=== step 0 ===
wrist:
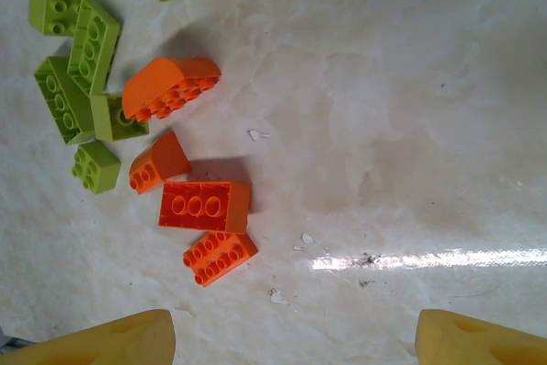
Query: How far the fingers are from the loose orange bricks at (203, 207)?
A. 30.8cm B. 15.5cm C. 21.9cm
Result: B
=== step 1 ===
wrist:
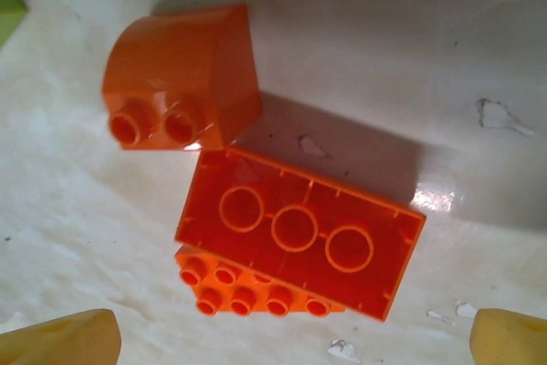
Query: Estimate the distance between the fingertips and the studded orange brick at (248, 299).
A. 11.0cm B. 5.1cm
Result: B
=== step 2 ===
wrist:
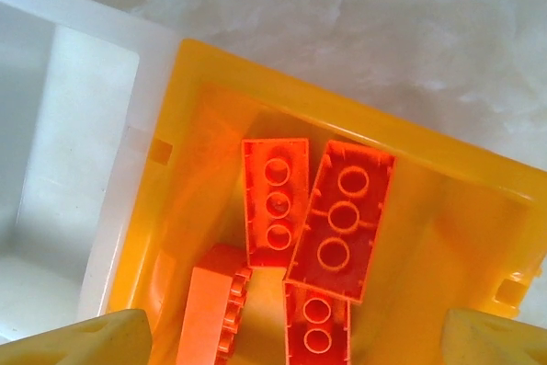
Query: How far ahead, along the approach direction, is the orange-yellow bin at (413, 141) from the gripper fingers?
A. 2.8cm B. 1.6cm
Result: A
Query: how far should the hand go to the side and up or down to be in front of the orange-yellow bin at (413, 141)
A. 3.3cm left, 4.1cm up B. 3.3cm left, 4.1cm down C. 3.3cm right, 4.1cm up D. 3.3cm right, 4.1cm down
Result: C
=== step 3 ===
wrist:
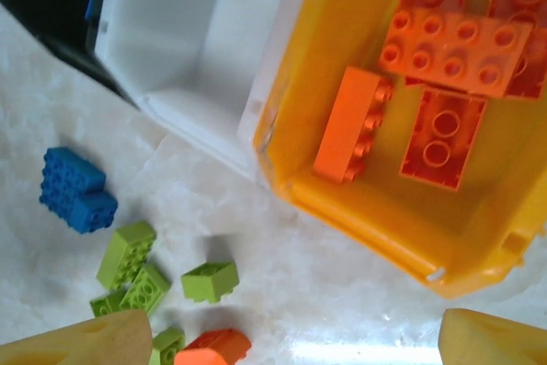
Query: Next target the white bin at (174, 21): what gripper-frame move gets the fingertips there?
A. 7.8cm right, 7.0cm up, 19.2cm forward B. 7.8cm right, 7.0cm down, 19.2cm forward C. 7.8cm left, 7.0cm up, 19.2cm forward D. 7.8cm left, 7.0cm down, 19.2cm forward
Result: C
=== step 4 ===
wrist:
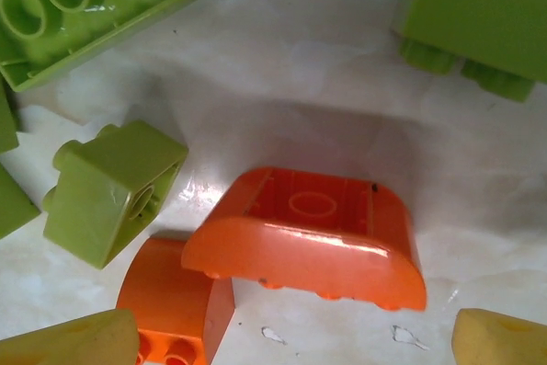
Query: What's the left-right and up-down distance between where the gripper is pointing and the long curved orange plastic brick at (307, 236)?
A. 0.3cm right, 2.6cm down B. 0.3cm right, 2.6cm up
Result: B
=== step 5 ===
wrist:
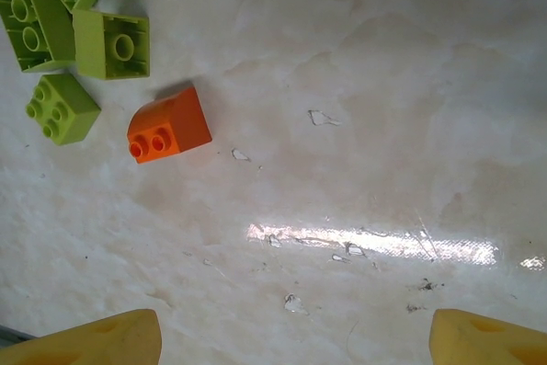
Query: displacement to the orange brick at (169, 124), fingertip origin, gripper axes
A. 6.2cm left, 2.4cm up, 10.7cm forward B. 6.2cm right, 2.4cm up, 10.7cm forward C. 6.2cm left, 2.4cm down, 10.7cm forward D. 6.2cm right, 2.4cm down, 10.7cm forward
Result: A
